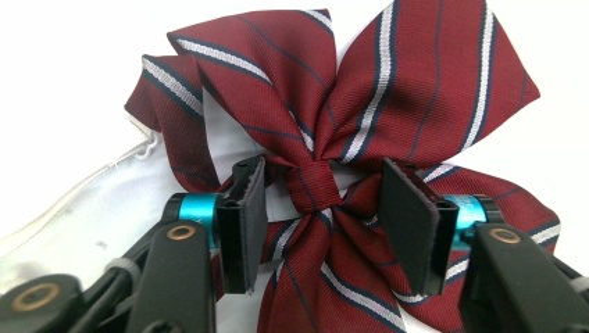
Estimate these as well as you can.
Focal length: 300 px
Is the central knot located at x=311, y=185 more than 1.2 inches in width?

No

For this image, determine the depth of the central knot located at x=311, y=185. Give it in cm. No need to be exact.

10 centimeters

